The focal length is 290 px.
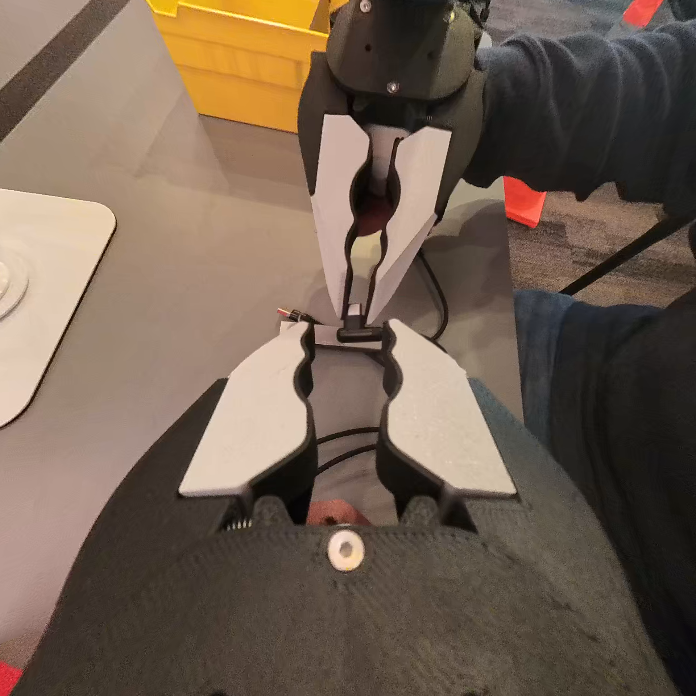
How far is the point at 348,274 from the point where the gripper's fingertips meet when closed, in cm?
2.9

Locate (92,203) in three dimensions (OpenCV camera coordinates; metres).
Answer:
(-0.259, -0.147, 0.296)

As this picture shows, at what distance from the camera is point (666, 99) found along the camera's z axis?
0.223 meters

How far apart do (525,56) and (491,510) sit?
305 mm

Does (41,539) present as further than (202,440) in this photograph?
Yes

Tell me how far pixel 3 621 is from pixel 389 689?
29.4cm

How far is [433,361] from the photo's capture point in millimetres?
99

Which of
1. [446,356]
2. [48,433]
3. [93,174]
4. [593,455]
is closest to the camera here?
[446,356]

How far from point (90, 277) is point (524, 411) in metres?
0.449

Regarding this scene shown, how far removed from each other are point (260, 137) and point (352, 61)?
27.2cm

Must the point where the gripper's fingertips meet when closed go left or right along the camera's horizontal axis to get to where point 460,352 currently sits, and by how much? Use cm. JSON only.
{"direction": "right", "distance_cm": 10.8}

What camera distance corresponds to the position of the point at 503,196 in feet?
1.197

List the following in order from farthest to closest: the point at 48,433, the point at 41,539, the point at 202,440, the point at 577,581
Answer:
the point at 48,433 > the point at 41,539 > the point at 202,440 > the point at 577,581

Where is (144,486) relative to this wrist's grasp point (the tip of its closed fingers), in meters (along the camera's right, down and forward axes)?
(-0.044, 0.040, -0.080)

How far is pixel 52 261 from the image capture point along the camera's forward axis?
0.269m

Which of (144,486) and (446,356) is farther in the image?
(446,356)

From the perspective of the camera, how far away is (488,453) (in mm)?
69

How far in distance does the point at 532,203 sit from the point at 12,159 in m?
1.608

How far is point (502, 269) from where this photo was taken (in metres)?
0.323

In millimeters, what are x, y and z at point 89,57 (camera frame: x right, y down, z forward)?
(-336, -378, 380)

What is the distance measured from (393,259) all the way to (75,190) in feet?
1.194

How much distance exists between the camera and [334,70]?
0.142m

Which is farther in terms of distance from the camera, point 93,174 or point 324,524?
point 93,174

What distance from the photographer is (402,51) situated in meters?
0.141

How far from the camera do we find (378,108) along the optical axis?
15.1cm

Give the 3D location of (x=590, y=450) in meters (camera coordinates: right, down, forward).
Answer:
(0.219, 0.093, 0.264)

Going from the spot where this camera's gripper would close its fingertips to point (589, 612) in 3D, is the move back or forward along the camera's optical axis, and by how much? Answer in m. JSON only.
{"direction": "back", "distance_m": 0.097}
